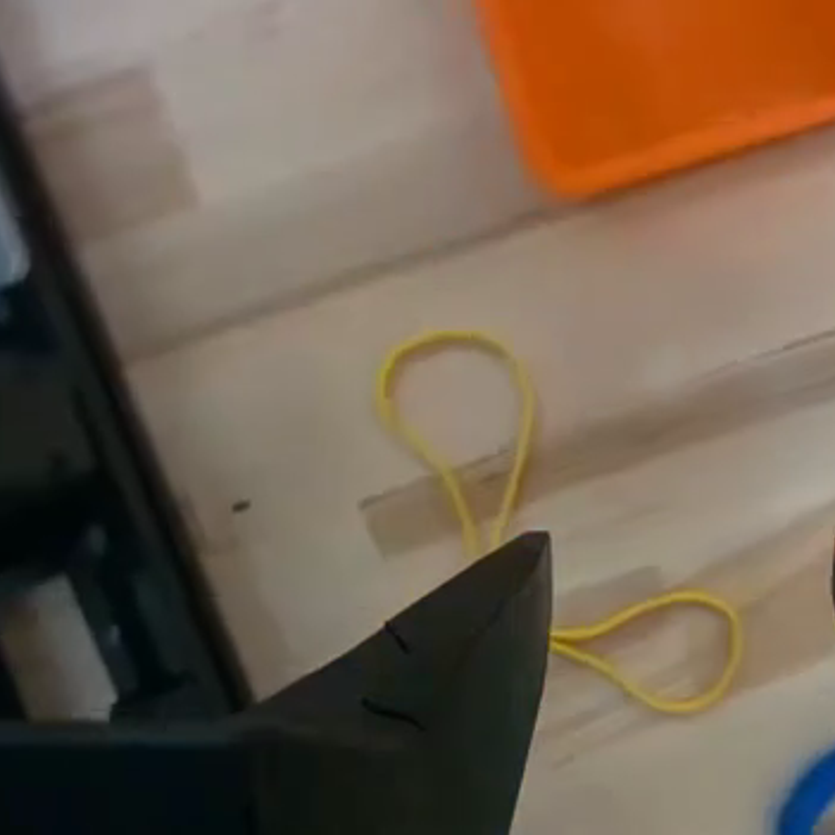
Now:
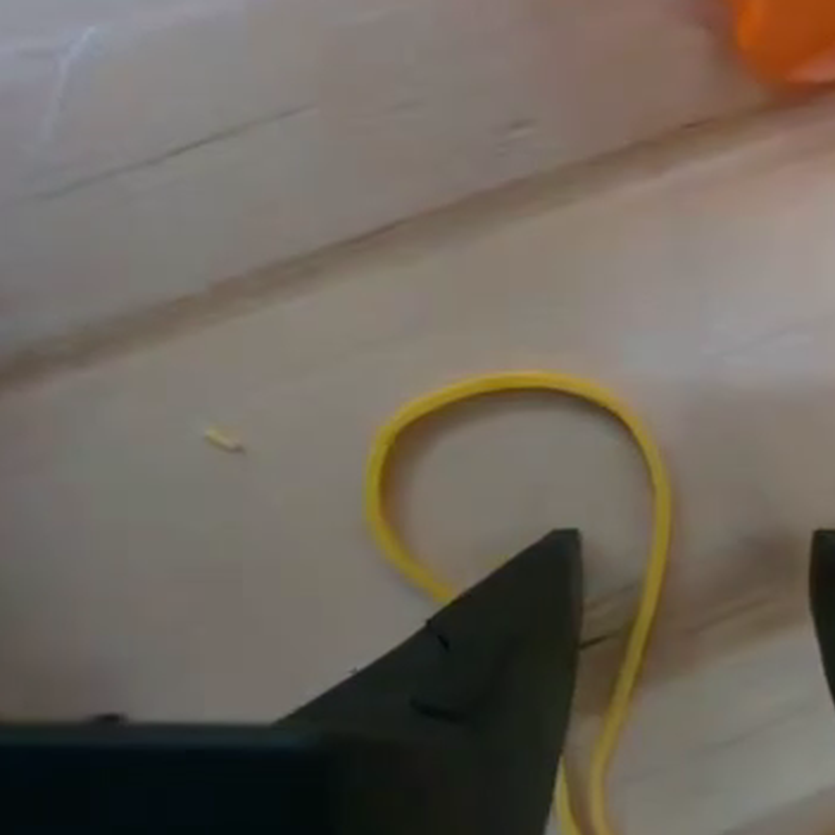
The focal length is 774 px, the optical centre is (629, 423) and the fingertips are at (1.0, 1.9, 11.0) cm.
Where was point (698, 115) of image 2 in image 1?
[526, 209]
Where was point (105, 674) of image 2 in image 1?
[250, 478]
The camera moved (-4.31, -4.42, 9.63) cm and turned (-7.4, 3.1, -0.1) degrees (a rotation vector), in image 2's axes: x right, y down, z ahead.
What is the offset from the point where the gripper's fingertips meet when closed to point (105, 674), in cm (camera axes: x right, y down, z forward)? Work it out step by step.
In image 1: (250, 478)
Lens distortion: small
Corrected for the turn = (250, 478) rotated by (7.4, -3.1, 0.1) degrees = (197, 377)
Shift in y = 377 - 674 = -297 px
Pixels from centre = 377 - 423 = -46 px
Depth = (focal length * move down - pixels from centre * move ahead) / shift = (774 * (-4.42) - (-46) * 9.63) / (-297) = (-3421.08 - (-442.98)) / (-297) = -2978.1 / (-297) = 10.0 cm
Right of the camera = (x - centre x) * depth / focal length = (105 - 629) * 10.0 / 774 = -6.8 cm
Down from the camera = (y - centre y) * depth / focal length = (674 - 423) * 10.0 / 774 = 3.2 cm
From the fingertips = (right, down, depth) - fingertips = (-6.8, 3.2, 10.0) - (1.0, 1.9, 11.0) = (-7.8, 1.3, -1.0) cm
Between the fingers? no
